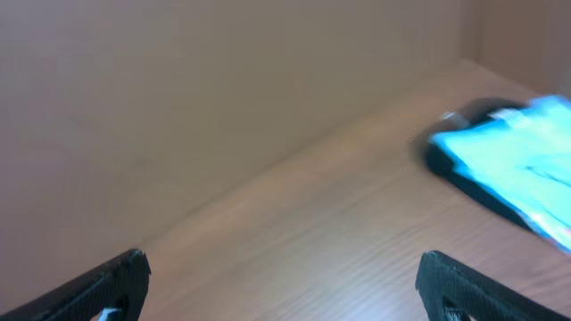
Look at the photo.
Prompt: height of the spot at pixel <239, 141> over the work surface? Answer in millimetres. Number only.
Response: 118

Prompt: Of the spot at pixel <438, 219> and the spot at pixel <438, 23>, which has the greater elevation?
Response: spot at pixel <438, 23>

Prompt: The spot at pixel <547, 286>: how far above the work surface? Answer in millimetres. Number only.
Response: 0

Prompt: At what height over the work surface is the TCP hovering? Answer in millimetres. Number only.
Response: 365

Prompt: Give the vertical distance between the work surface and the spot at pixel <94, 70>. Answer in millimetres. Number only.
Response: 343

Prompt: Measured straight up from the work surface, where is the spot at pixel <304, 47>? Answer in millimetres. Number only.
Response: 214

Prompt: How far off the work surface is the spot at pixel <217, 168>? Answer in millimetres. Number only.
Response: 91

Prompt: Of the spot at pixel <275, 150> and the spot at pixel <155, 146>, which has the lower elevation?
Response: spot at pixel <275, 150>

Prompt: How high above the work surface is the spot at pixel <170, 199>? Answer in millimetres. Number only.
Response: 85

